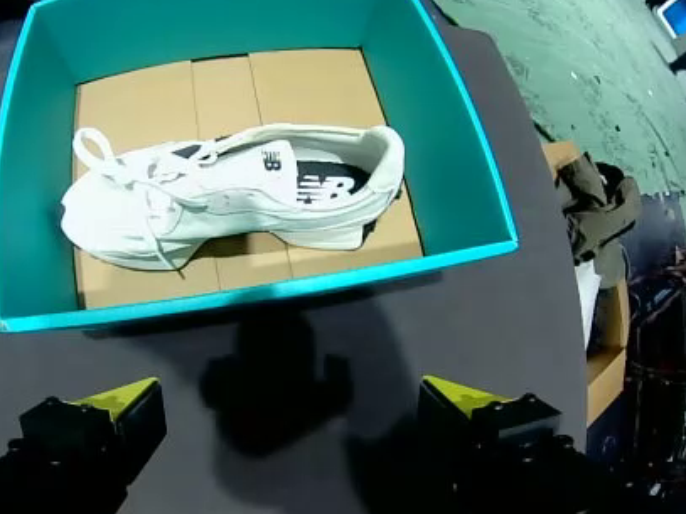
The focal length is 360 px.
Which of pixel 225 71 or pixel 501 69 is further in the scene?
pixel 501 69

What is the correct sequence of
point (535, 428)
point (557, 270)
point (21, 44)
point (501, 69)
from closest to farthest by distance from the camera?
point (535, 428) → point (21, 44) → point (557, 270) → point (501, 69)

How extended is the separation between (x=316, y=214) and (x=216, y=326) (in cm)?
14.4

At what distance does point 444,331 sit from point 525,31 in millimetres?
2301

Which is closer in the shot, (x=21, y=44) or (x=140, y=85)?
(x=21, y=44)

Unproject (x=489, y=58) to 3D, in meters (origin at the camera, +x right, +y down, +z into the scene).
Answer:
(0.253, -0.321, 0.489)

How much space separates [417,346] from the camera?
1.184 feet

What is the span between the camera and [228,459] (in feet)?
0.947

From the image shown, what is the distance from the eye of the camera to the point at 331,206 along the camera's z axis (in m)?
0.256

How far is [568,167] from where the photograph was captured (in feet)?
3.061

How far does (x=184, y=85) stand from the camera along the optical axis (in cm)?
33.2

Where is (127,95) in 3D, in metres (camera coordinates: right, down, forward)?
(-0.231, -0.181, 0.312)

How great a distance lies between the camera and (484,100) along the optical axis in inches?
18.10

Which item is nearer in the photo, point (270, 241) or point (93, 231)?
point (93, 231)

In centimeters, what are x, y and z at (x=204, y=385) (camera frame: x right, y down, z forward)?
(-12.4, 11.9, 29.6)

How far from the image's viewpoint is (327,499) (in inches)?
12.09

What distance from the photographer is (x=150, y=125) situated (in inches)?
12.42

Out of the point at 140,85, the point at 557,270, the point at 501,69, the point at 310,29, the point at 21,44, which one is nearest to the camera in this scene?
the point at 21,44

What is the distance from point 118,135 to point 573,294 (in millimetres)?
620

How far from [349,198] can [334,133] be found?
5.6 centimetres

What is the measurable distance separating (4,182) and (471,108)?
0.358 meters

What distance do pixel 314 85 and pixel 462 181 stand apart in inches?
8.05

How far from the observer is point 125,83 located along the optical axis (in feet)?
1.026
